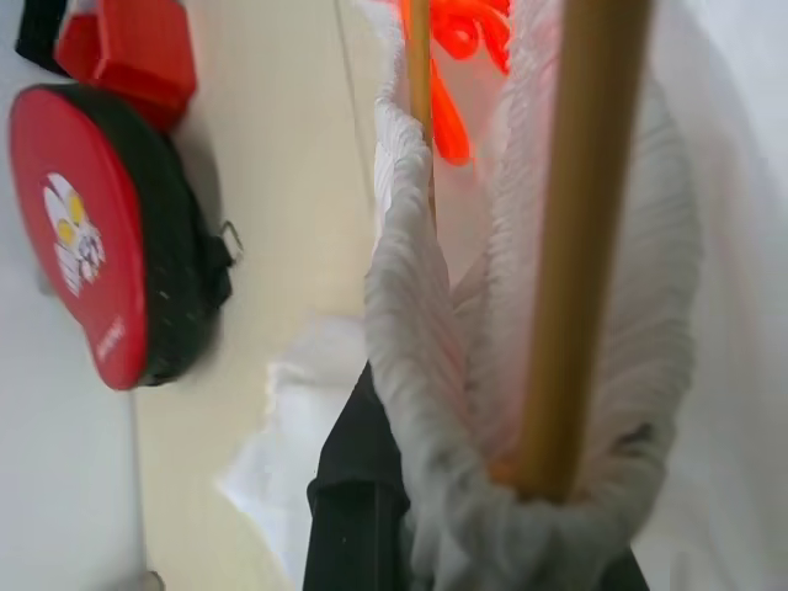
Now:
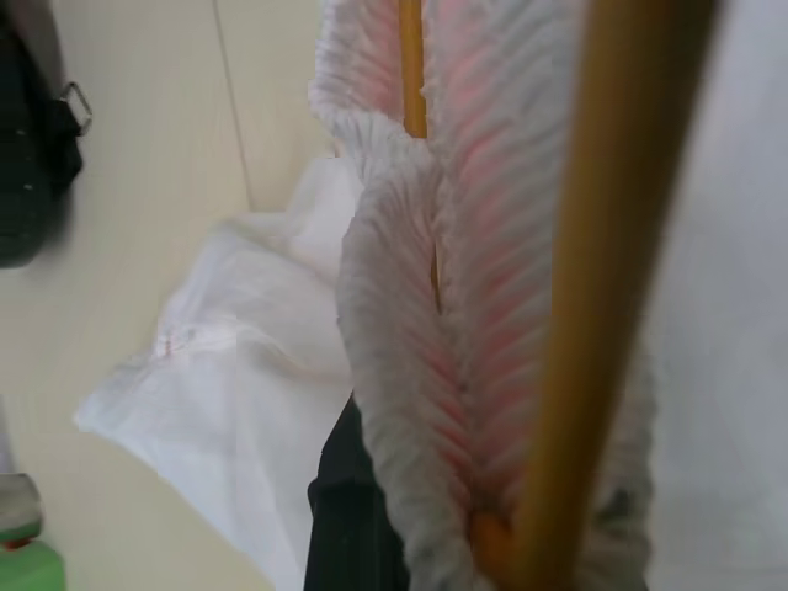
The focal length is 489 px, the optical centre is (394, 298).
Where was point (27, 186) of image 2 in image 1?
[188, 314]
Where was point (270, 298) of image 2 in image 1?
hidden
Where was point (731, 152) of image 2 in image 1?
out of view
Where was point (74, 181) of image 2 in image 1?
[223, 306]
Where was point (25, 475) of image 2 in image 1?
[155, 572]
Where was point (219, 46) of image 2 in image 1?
[365, 200]
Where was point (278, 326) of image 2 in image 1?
hidden
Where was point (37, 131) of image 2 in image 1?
[199, 265]
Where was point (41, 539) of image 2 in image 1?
out of view
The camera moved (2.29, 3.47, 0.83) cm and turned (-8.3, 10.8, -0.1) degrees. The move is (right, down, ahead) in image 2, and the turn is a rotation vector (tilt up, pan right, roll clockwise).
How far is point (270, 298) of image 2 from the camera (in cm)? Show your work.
In image 1: hidden, so can't triangulate
Depth ~ 19.0 cm
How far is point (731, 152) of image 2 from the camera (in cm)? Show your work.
In image 1: out of view, so can't triangulate
Depth ~ 11.9 cm
